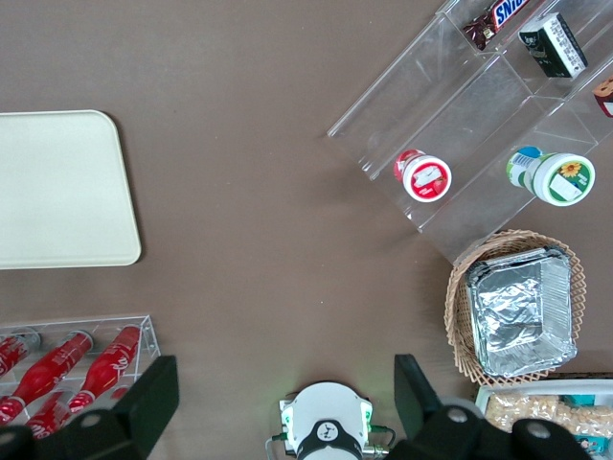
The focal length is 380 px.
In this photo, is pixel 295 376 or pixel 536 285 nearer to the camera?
pixel 536 285

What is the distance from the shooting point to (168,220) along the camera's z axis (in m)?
0.649

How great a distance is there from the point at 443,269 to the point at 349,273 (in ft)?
0.555

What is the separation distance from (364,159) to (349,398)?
458 millimetres

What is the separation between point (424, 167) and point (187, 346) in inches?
22.36

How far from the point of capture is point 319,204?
637 mm

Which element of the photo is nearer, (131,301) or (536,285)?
(536,285)

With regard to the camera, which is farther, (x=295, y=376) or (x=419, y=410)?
(x=295, y=376)

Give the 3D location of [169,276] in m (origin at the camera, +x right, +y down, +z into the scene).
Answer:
(-0.258, 0.089, 0.684)

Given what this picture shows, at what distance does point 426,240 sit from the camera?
659 mm

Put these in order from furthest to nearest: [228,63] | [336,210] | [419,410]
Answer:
[336,210] > [228,63] > [419,410]

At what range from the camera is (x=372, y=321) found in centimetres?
71.7

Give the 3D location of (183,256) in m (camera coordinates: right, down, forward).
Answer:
(-0.228, 0.052, 0.671)

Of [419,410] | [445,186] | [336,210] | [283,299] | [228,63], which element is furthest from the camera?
[283,299]

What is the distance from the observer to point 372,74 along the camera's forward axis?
57.4 centimetres

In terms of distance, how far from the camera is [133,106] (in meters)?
0.589

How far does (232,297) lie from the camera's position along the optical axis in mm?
699

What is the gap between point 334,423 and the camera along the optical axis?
69.1 centimetres

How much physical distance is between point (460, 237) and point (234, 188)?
14.84 inches

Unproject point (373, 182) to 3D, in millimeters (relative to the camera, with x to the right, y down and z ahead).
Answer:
(100, -74, 626)

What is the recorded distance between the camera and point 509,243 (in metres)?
0.617

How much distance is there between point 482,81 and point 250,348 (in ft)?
2.000

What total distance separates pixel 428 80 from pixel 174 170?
0.422 m
